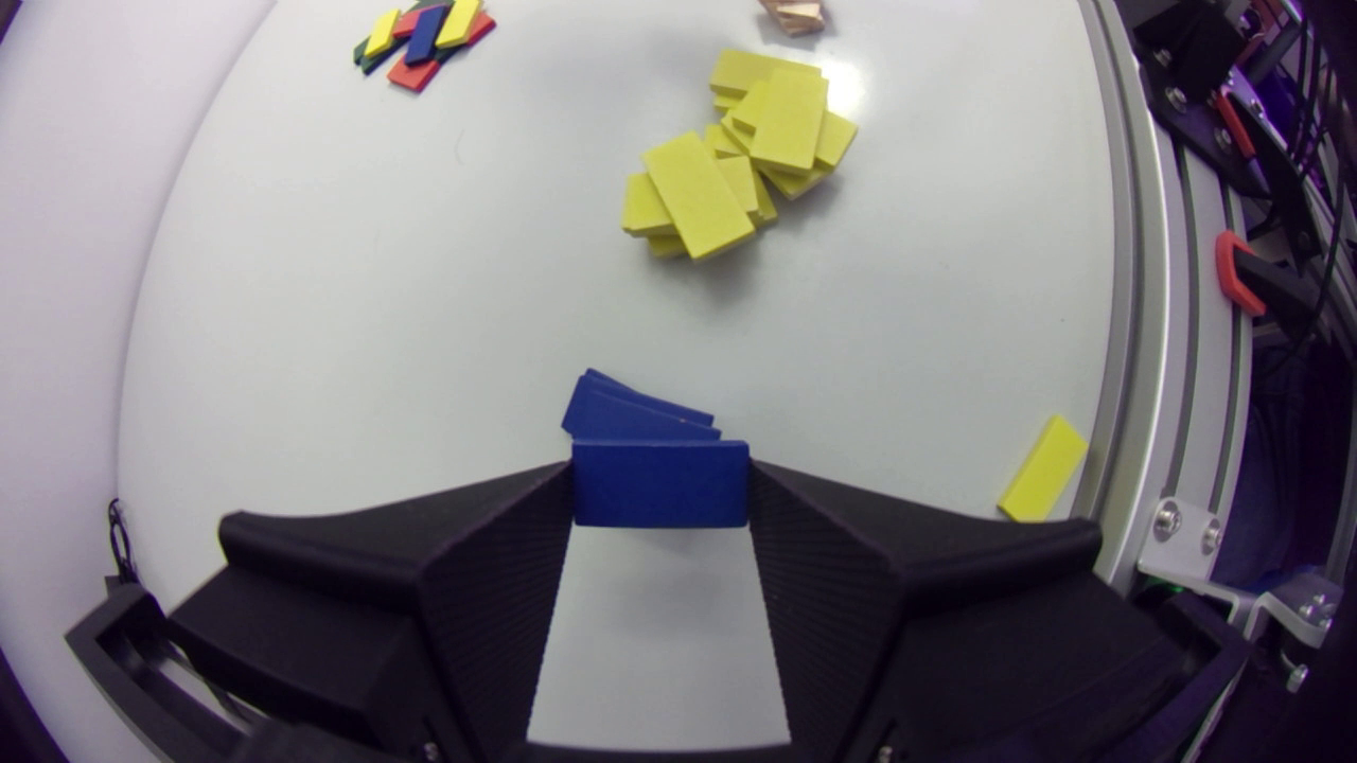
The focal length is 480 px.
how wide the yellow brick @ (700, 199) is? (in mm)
20 mm.
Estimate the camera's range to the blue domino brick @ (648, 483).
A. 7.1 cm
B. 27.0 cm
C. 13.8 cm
C
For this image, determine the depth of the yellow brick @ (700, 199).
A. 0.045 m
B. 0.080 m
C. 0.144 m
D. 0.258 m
C
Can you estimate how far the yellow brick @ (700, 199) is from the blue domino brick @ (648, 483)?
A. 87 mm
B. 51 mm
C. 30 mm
A
